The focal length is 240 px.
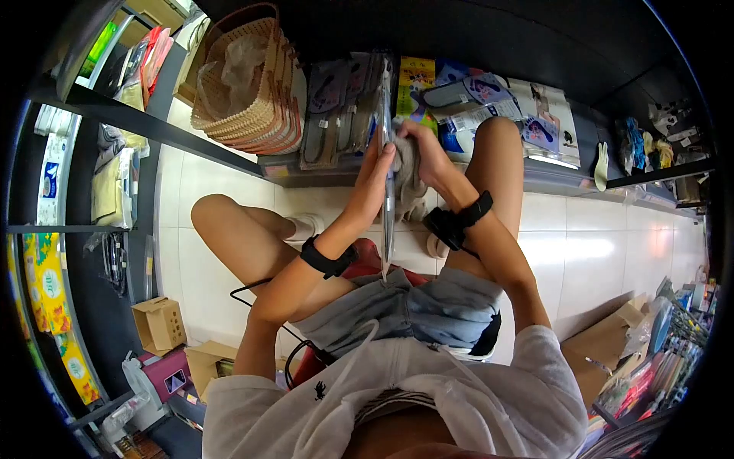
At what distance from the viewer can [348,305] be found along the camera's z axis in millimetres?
377

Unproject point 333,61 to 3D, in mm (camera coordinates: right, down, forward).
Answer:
(-89, -449, 530)

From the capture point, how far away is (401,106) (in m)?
0.505

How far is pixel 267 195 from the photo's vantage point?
2.887ft

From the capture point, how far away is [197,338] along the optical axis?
870 millimetres

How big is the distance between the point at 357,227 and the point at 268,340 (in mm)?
194

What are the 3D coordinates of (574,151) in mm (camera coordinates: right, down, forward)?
(640, -226, 478)

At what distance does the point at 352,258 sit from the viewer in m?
0.360

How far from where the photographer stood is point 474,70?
0.501 m

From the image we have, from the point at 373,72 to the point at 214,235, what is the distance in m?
0.502

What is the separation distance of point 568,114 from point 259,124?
87.1cm

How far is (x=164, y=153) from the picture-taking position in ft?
2.937

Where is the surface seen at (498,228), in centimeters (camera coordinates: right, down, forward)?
(18.4, 0.5, 29.1)

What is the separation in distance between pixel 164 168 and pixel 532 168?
63.75 inches

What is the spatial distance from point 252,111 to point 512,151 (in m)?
0.444

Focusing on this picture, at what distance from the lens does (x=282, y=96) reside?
39.4 centimetres

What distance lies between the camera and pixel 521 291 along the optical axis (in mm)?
269
